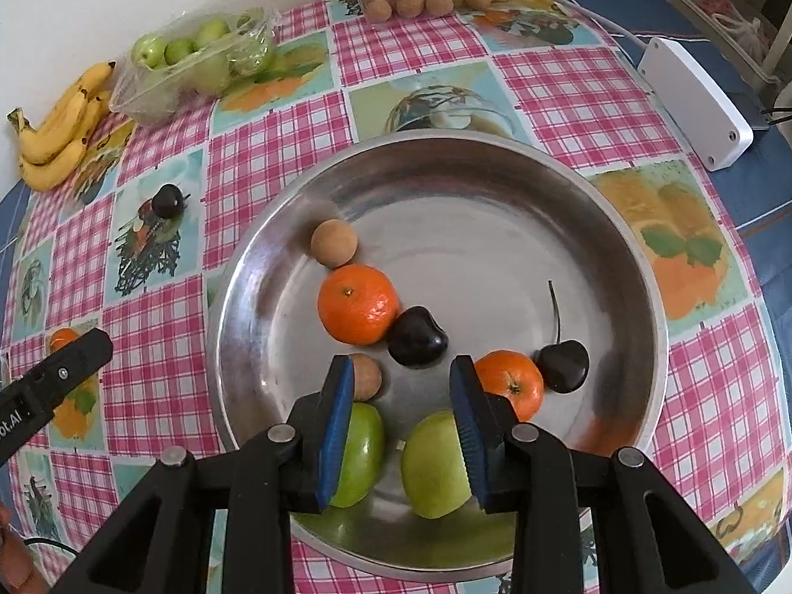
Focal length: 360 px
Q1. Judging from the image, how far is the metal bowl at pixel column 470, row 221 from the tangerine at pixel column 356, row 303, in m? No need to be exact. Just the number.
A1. 0.09

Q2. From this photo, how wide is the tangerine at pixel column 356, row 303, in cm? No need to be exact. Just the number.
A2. 4

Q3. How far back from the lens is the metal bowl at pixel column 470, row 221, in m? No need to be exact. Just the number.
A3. 0.21

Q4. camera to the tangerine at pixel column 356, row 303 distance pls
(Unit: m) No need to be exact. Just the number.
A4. 0.17

